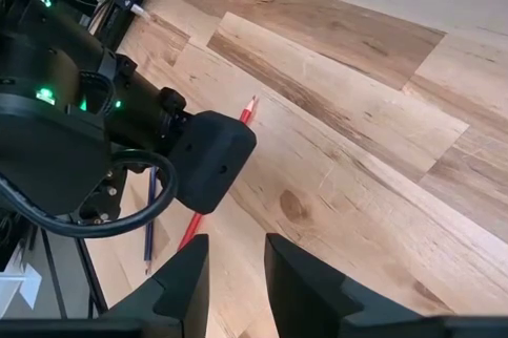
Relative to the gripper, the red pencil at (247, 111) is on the right.
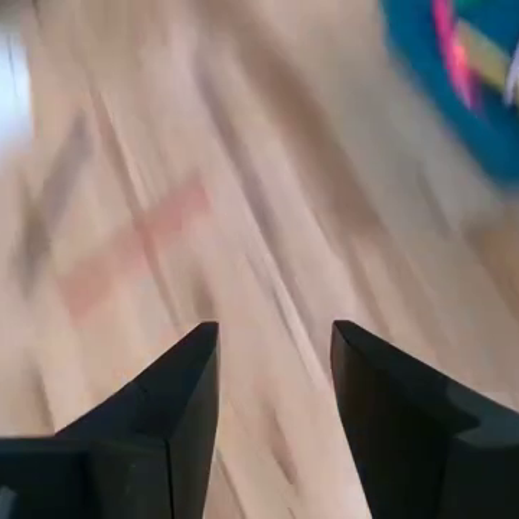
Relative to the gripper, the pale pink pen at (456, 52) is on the right.
